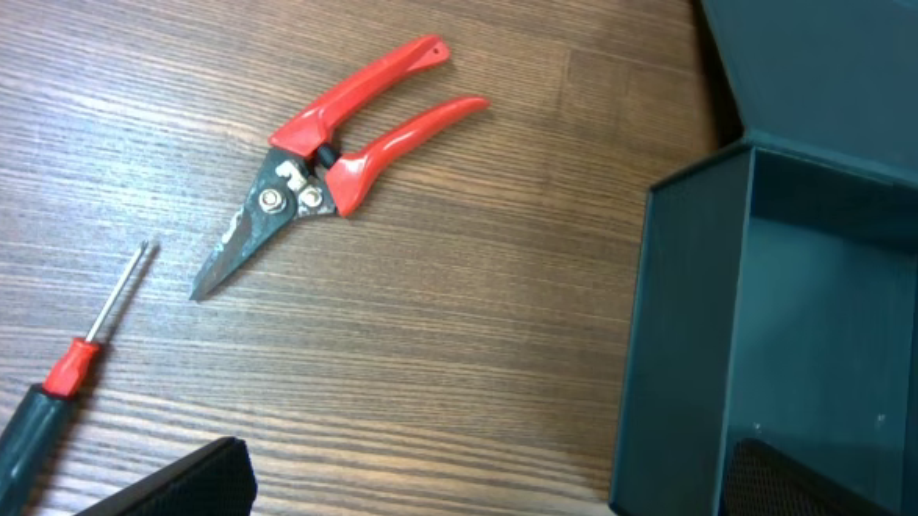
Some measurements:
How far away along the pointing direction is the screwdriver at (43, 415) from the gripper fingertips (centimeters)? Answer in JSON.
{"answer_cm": 9.3}
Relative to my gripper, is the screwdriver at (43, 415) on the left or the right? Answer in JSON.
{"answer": "left"}
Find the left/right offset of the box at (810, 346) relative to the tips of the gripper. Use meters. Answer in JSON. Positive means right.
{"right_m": 0.193}
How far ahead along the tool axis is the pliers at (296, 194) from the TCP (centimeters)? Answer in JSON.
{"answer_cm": 16.3}
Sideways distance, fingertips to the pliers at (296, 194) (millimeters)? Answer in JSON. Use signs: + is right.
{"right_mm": -93}
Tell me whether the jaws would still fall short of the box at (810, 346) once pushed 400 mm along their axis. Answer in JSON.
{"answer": false}
